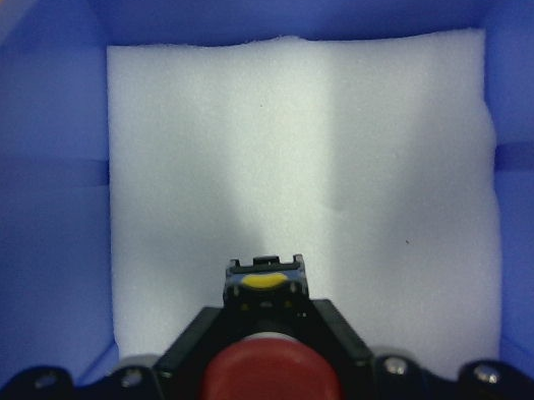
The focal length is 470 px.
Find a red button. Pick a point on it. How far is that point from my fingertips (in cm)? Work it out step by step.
Where the fingertips would meet: at (264, 329), depth ≈ 16.0 cm
Red button: at (265, 368), depth ≈ 11.0 cm
Forward = object depth - fingertip depth = 11.0 - 16.0 = -5.0 cm
Right of the fingertips ≈ -0.3 cm
Down from the fingertips ≈ -0.9 cm
Straight-line distance = √(forward² + right² + down²) = √((-5.0)² + (-0.3)² + (-0.9)²) = 5.1 cm
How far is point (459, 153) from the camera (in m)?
0.207
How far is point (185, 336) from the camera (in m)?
0.127
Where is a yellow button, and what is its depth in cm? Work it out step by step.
Location: (261, 282)
Opposite edges: (241, 282), (286, 280)
Apparent size = √((286 - 241)² + (282 - 280)²) = 45 px
Actual size ≈ 1.4 cm
Depth = focal length × actual size / apparent size = 470 × 1.4 / 45 = 14.6 cm
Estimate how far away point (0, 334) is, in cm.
12.7
